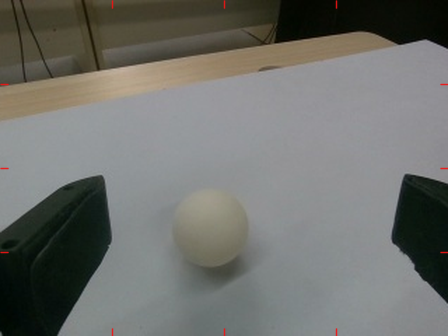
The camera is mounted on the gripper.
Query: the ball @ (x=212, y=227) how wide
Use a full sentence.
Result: For the ball @ (x=212, y=227), the width is 3.8 centimetres.
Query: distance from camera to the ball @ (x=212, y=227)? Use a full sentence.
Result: From where the picture was taken, the ball @ (x=212, y=227) is about 14.5 centimetres away.
